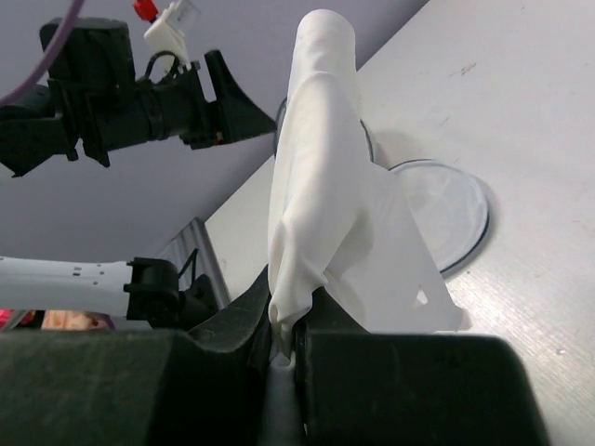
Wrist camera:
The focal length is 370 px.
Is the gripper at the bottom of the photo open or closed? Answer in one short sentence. The gripper is closed on the white fabric.
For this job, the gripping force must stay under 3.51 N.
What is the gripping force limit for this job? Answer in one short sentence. The gripping force must stay under 3.51 N.
Is the spot at pixel (579, 179) nearer than 0.6 meters to the camera or not? Answer yes or no. yes
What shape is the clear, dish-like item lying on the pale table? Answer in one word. Round
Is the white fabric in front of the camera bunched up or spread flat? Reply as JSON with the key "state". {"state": "bunched up"}
